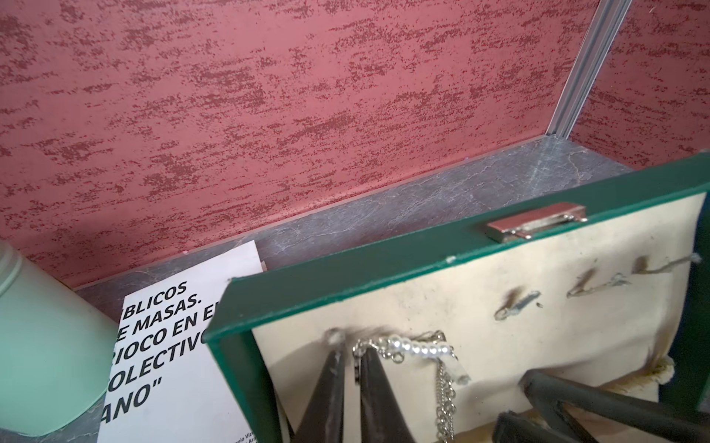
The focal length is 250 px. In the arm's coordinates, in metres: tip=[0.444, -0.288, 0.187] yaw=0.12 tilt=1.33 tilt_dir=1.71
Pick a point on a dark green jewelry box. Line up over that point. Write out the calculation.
Dark green jewelry box: at (264, 297)
Spot straight below the gripper: (354, 370)
Error right in the image ≈ -0.026 m
Error up in the image ≈ 0.007 m
Image right, in the arm's axes = (cos(yaw), sin(yaw)) = (cos(0.12), sin(0.12)) = (0.993, 0.120)
Image up, in the arm's axes = (-sin(yaw), cos(yaw)) = (-0.120, 0.993)
Move = error right * image right + error up * image up = -0.026 * (0.993, 0.120) + 0.007 * (-0.120, 0.993) = (-0.027, 0.004) m
New position = tip + move = (0.444, -0.288) + (-0.027, 0.004) = (0.417, -0.284) m
Distance to move = sqrt((-0.027)^2 + 0.004^2) = 0.027 m
Lined up before moving (within 0.02 m)? 0.027 >= 0.02, so no
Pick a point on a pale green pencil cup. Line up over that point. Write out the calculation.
Pale green pencil cup: at (57, 337)
Spot straight below the gripper: (354, 370)
Error right in the image ≈ -0.273 m
Error up in the image ≈ 0.066 m
Image right, in the arm's axes = (cos(yaw), sin(yaw)) = (cos(0.12), sin(0.12)) = (0.993, 0.120)
Image up, in the arm's axes = (-sin(yaw), cos(yaw)) = (-0.120, 0.993)
Move = error right * image right + error up * image up = -0.273 * (0.993, 0.120) + 0.066 * (-0.120, 0.993) = (-0.279, 0.033) m
New position = tip + move = (0.444, -0.288) + (-0.279, 0.033) = (0.165, -0.255) m
Distance to move = sqrt((-0.279)^2 + 0.033^2) = 0.281 m
Lined up before moving (within 0.02 m)? 0.281 >= 0.02, so no
